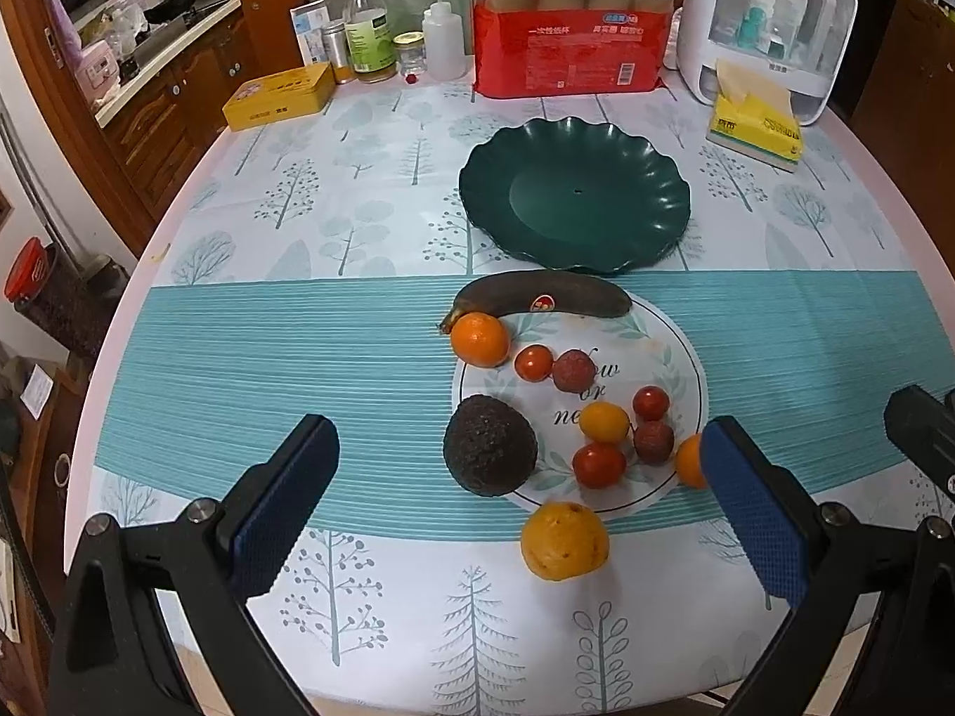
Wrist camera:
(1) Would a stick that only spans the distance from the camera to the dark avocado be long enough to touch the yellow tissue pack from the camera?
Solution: no
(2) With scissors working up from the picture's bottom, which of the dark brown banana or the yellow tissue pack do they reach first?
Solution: the dark brown banana
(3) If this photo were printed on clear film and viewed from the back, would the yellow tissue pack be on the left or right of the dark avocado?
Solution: left
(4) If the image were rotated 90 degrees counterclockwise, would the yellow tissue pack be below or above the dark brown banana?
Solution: above
